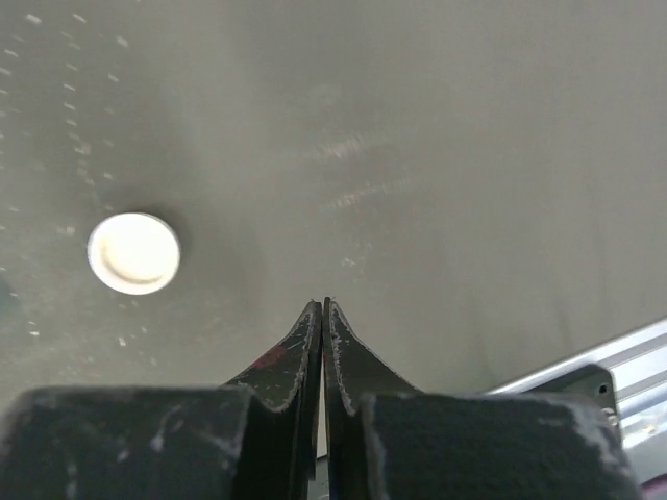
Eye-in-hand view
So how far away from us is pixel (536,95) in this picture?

The camera is 23.2 cm from pixel (536,95).

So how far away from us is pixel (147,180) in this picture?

The camera is 20.2 cm from pixel (147,180).

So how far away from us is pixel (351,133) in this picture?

The camera is 21.6 cm from pixel (351,133).

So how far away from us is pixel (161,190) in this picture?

The camera is 20.4 cm from pixel (161,190).

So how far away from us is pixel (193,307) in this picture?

The camera is 22.0 cm from pixel (193,307).

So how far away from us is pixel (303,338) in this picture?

The camera is 10.4 cm from pixel (303,338).

